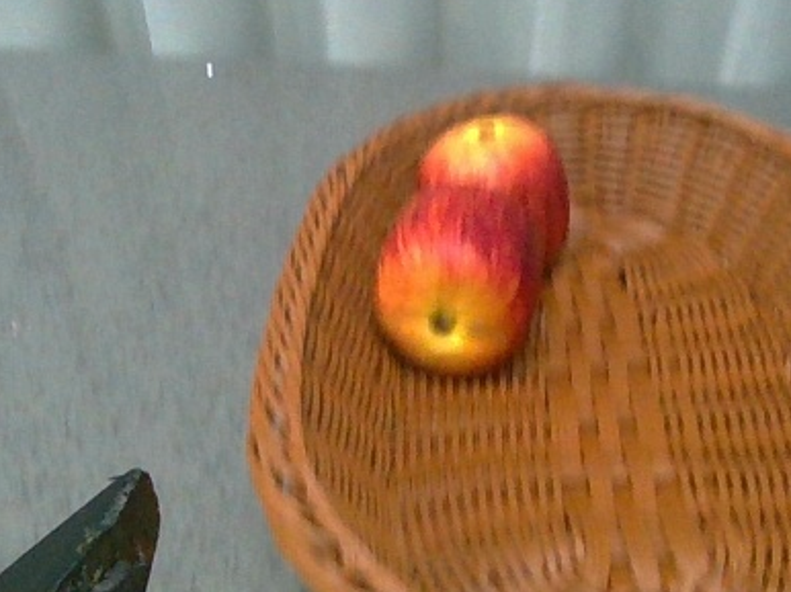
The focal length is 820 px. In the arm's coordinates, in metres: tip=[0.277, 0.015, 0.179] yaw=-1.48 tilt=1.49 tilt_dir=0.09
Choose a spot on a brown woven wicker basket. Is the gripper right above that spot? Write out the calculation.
Brown woven wicker basket: at (585, 539)
Going straight down, the gripper lands: below the image
Error right in the image ~ 0.047 m
Error up in the image ~ 0.104 m
Image right, in the arm's axes = (cos(yaw), sin(yaw)) = (cos(-1.48), sin(-1.48)) = (0.091, -0.996)
Image up, in the arm's axes = (-sin(yaw), cos(yaw)) = (0.996, 0.091)
Move = error right * image right + error up * image up = 0.047 * (0.091, -0.996) + 0.104 * (0.996, 0.091) = (0.108, -0.037) m
Goal = tip + move = (0.277, 0.015) + (0.108, -0.037) = (0.385, -0.022) m
Length of the move = sqrt(0.108**2 + (-0.037)**2) = 0.114 m
Lined up (within 0.02 m)? 0.114 >= 0.02, so no
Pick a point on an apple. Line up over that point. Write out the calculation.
Apple: at (462, 248)
Going straight down, the gripper lands: below the image
Error right in the image ~ 0.010 m
Error up in the image ~ 0.184 m
Image right, in the arm's axes = (cos(yaw), sin(yaw)) = (cos(-1.48), sin(-1.48)) = (0.091, -0.996)
Image up, in the arm's axes = (-sin(yaw), cos(yaw)) = (0.996, 0.091)
Move = error right * image right + error up * image up = 0.010 * (0.091, -0.996) + 0.184 * (0.996, 0.091) = (0.184, 0.007) m
Goal = tip + move = (0.277, 0.015) + (0.184, 0.007) = (0.461, 0.022) m
Length of the move = sqrt(0.184**2 + 0.007**2) = 0.184 m
Already lined up (within 0.02 m)? 0.184 >= 0.02, so no
